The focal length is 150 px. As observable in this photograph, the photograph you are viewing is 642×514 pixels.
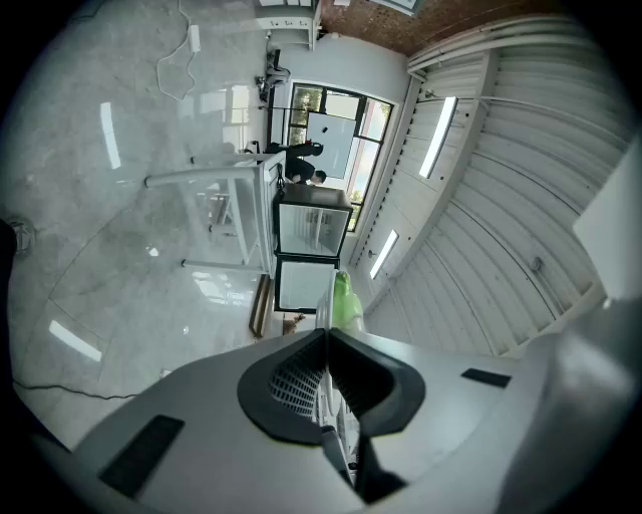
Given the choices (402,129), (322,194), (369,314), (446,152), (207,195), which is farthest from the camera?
(369,314)

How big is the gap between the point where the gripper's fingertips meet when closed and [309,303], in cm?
101.0

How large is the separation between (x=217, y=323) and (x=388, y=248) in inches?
113.64

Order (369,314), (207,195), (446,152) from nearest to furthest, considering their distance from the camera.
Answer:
(207,195)
(446,152)
(369,314)

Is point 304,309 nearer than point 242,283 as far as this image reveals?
Yes

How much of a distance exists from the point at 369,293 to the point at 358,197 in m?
2.63

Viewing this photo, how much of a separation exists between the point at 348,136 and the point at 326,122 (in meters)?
0.49

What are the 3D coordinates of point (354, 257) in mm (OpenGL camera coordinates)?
(1042, -95, -4952)

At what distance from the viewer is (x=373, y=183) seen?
3.49 metres

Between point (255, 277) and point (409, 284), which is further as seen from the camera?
point (255, 277)

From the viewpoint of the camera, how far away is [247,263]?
3.535 feet

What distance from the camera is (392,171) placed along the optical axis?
10.163 feet

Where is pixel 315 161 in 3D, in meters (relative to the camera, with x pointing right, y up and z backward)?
(-0.155, 1.888, -2.769)

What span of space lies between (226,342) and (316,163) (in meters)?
3.50

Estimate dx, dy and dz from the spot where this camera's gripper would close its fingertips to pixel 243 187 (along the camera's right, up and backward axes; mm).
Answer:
(-444, 422, -621)

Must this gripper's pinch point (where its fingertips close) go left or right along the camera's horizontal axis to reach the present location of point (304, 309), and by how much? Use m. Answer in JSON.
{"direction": "left", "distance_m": 0.144}

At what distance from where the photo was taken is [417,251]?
2335 millimetres

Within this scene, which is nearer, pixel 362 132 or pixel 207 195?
pixel 207 195

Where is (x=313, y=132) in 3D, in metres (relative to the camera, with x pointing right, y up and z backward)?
(-0.179, 2.263, -2.341)

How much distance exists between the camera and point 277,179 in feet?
2.87

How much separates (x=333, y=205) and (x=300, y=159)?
174.4 centimetres

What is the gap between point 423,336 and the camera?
1.93m

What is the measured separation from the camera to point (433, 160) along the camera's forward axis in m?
1.52

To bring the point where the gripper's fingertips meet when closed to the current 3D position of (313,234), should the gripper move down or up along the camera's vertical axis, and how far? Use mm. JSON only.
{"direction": "up", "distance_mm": 222}

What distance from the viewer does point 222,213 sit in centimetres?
145.9

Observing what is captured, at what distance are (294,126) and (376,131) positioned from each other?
5.937 ft

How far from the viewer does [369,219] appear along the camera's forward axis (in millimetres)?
4021
